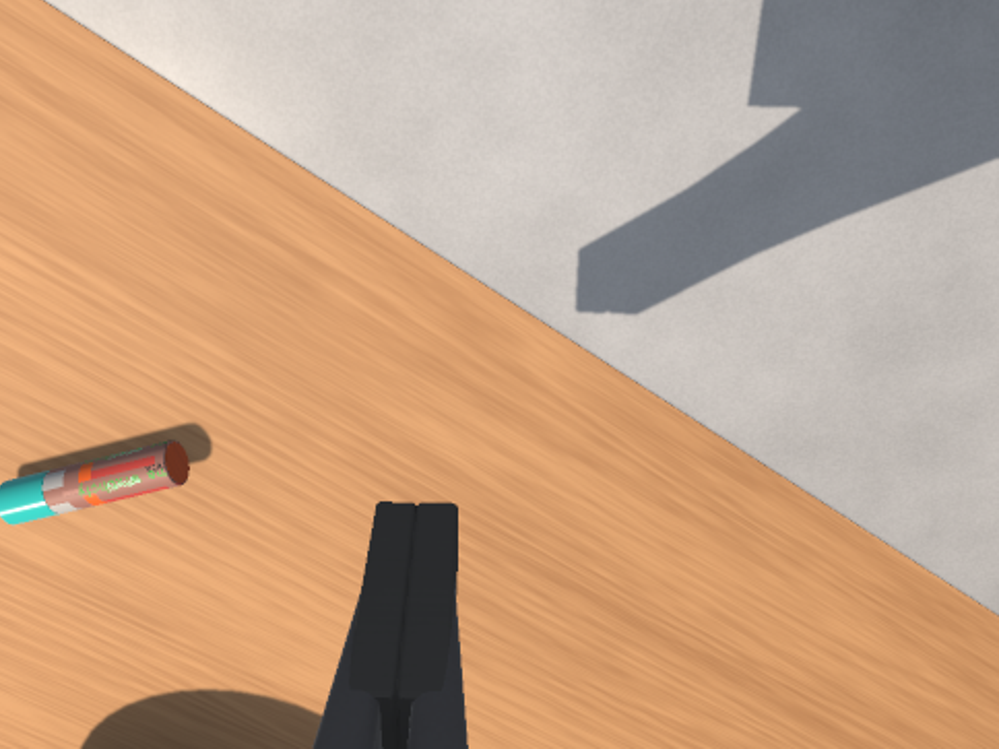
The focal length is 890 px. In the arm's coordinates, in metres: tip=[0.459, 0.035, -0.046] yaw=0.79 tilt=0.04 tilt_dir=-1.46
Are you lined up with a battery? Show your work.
Battery: at (93, 483)
Going straight down, the gripper lands at: (440, 369)
Gap right in the image ≈ -0.078 m
Gap up in the image ≈ -0.027 m
Image right, in the arm's axes = (cos(yaw), sin(yaw)) = (cos(0.79), sin(0.79)) = (0.704, 0.710)
Image up, in the arm's axes = (-sin(yaw), cos(yaw)) = (-0.710, 0.704)
Move = gap right * image right + gap up * image up = -0.078 * (0.704, 0.710) + (-0.027) * (-0.710, 0.704) = (-0.036, -0.074) m
Goal = tip + move = (0.459, 0.035) + (-0.036, -0.074) = (0.423, -0.039) m
Distance to move = sqrt((-0.036)^2 + (-0.074)^2) = 0.082 m
Lined up (within 0.02 m)? 0.082 >= 0.02, so no
